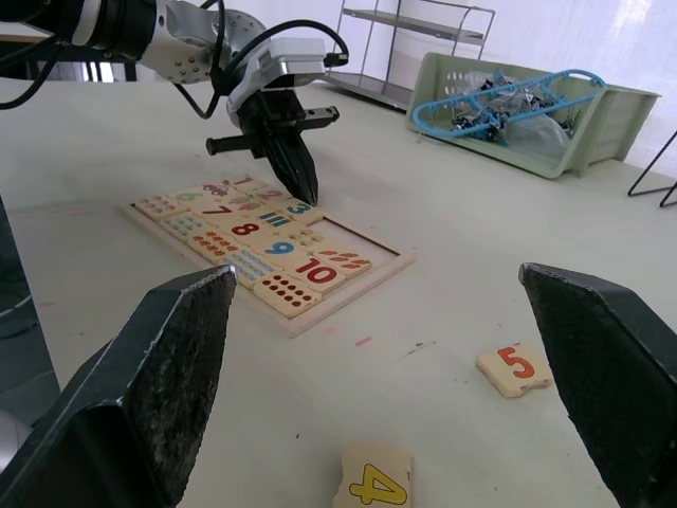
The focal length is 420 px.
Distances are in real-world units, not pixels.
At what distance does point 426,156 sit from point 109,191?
366mm

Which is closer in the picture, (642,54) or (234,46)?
(234,46)

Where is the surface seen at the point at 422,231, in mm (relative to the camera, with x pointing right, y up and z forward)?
(72, 18, 347)

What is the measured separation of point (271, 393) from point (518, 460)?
0.110 metres

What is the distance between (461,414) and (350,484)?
0.217 feet

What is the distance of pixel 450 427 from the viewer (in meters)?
0.182

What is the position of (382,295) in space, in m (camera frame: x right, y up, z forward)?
(0.029, -0.027, 0.262)

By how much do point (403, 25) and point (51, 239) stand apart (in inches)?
29.07

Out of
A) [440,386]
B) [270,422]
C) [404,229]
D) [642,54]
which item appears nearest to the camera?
[270,422]

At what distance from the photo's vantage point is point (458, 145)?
591mm

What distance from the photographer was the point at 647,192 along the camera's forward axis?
51.0 centimetres

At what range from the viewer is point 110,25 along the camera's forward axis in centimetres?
31.4

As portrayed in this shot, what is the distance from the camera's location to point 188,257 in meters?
0.271

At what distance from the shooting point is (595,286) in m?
0.076

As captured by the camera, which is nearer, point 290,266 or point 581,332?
point 581,332

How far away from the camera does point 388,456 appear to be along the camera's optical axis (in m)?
0.162

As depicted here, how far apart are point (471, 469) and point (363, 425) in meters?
0.047

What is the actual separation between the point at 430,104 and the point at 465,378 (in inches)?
19.35

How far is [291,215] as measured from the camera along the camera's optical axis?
0.333 meters

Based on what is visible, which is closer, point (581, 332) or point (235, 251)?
point (581, 332)

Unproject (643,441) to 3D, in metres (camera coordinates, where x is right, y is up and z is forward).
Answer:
(0.047, -0.029, 0.063)

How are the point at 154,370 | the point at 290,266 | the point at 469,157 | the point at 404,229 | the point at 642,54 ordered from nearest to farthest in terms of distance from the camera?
the point at 154,370 < the point at 290,266 < the point at 404,229 < the point at 469,157 < the point at 642,54

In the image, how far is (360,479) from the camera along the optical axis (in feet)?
0.499
